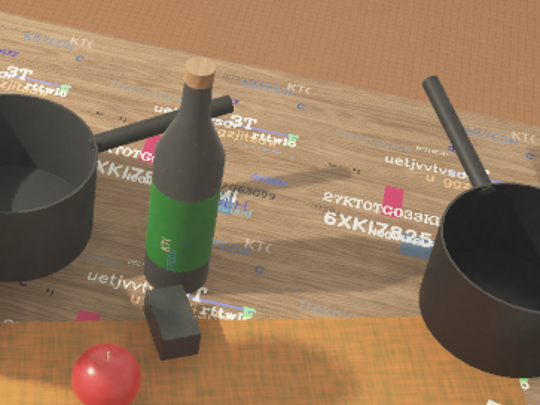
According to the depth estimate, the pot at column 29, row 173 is 1.41 meters from the camera.
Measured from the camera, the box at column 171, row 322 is 1.23 meters away.
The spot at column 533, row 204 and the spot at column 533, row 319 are 0.19 meters apart.
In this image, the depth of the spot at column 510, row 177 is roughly 1.54 meters.
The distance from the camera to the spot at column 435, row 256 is 1.29 meters.
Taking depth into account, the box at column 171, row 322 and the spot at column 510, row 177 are 0.55 meters apart.
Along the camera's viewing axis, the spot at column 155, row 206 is 1.23 meters out.
